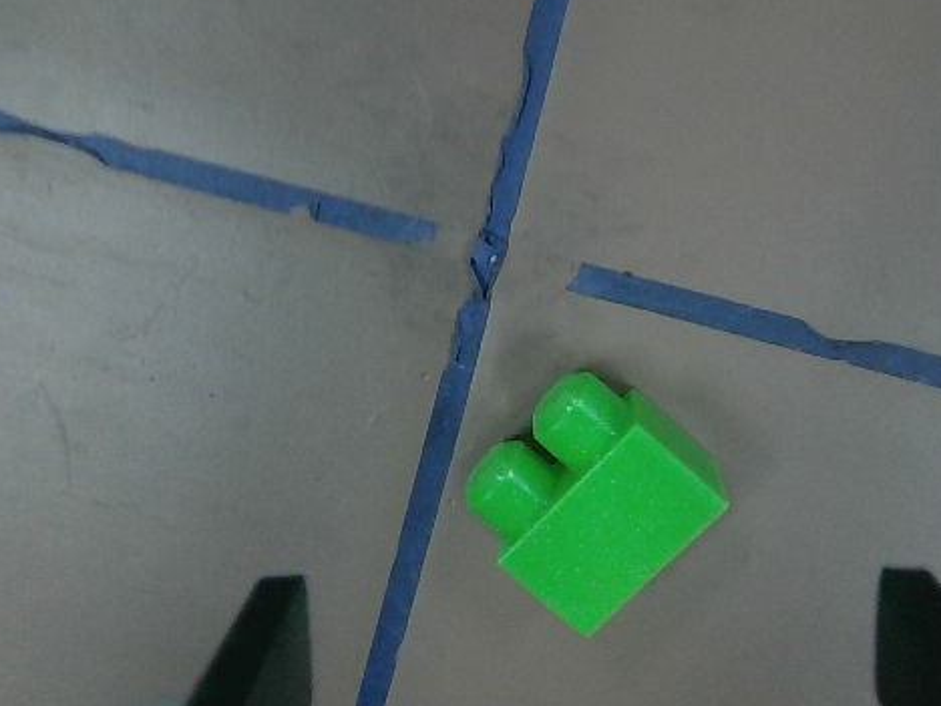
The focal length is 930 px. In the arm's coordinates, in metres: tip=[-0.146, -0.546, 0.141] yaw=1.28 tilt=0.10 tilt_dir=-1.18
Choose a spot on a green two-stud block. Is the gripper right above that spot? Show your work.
Green two-stud block: pixel (592, 517)
Where the gripper would land: (592, 390)
Gap right in the picture ≈ -0.001 m
Gap up in the picture ≈ -0.037 m
Picture right, in the arm's axes = (cos(yaw), sin(yaw)) = (cos(1.28), sin(1.28)) = (0.287, 0.958)
Picture up, in the arm's axes = (-sin(yaw), cos(yaw)) = (-0.958, 0.287)
Move = gap right * picture right + gap up * picture up = -0.001 * (0.287, 0.958) + (-0.037) * (-0.958, 0.287) = (0.035, -0.012) m
Goal = tip + move = (-0.146, -0.546) + (0.035, -0.012) = (-0.111, -0.558) m
Distance to move = sqrt(0.035^2 + (-0.012)^2) = 0.037 m
Lined up (within 0.02 m)? 0.037 >= 0.02, so no
